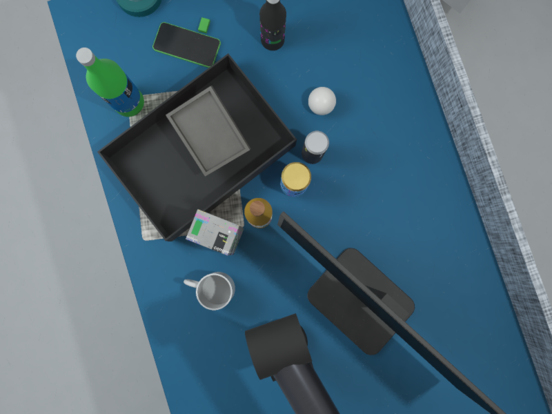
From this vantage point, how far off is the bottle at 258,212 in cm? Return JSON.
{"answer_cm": 101}
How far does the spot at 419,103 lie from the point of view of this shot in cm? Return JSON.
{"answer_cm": 127}
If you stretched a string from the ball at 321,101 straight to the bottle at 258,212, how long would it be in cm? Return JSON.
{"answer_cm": 35}
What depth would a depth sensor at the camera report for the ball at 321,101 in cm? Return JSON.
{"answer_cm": 120}
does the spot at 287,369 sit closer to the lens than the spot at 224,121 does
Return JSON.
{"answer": true}
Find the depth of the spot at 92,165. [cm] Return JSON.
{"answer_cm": 219}
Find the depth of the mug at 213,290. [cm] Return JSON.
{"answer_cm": 122}
